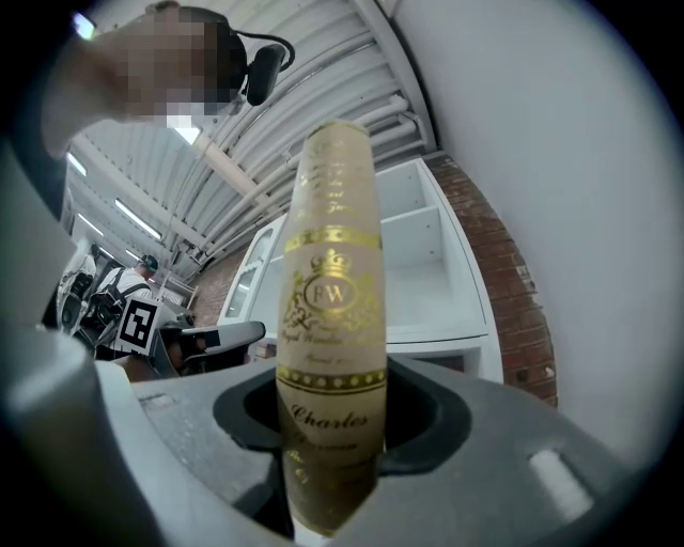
What's the z-distance of pixel column 433, row 292 from the camera?
[A] 19.9 inches
[B] 12.7 inches
=> A
Has pixel column 451, row 310 got more than 30 inches of space between it and the camera?
[A] Yes
[B] No
=> B
how far is pixel column 478, row 213 from pixel column 315, row 137 in real life
[A] 69.1 inches
[B] 34.9 inches
[C] 49.1 inches
[D] 97.2 inches
=> B
Now determine: pixel column 226, row 183 or pixel column 221, row 158, which is farther from the camera?
[A] pixel column 226, row 183
[B] pixel column 221, row 158
=> A
